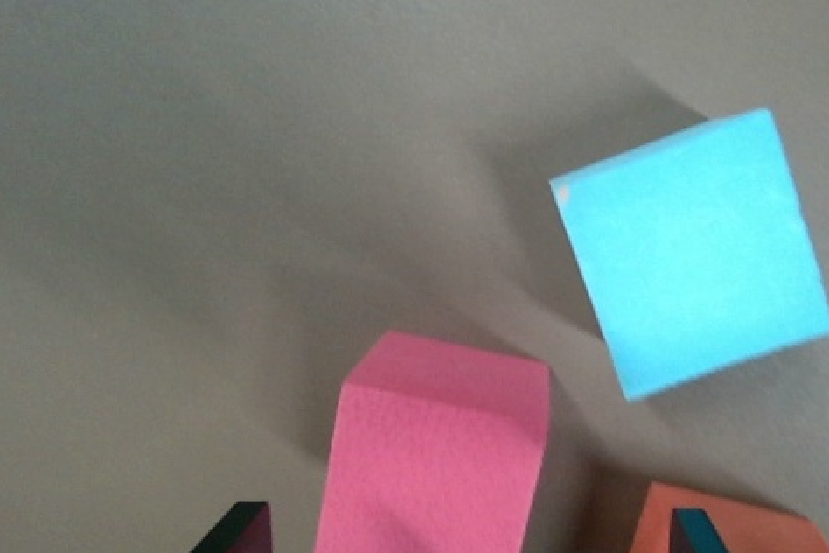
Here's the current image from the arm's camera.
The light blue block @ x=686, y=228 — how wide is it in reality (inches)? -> 2.3 inches
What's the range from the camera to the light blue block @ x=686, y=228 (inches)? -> 7.0 inches
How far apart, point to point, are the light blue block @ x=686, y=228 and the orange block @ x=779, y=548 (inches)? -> 4.8 inches
